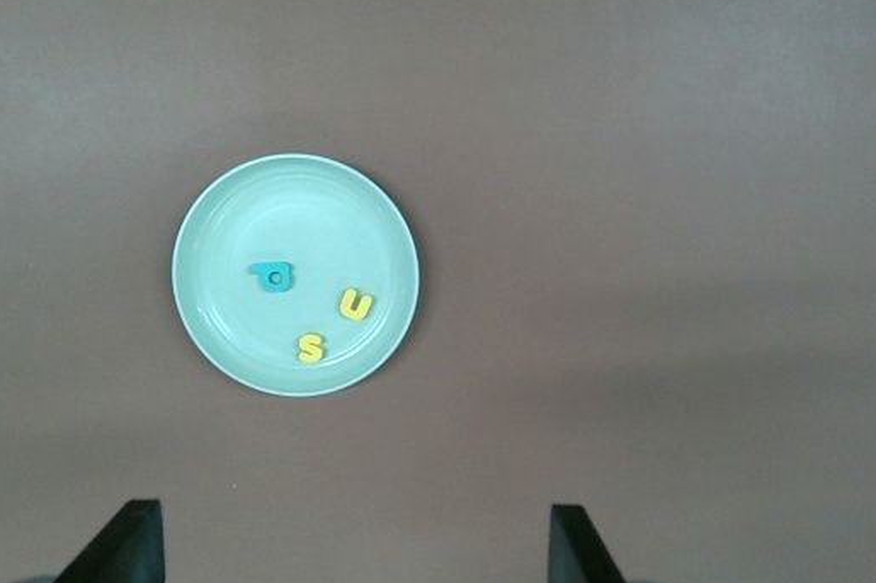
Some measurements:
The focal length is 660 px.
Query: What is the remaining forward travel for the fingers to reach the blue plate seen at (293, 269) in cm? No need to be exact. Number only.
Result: 39
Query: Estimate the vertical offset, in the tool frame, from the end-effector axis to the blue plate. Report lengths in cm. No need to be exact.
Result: up by 2
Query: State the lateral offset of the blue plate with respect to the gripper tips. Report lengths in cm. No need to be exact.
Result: left by 8
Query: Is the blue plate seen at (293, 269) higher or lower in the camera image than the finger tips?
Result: higher
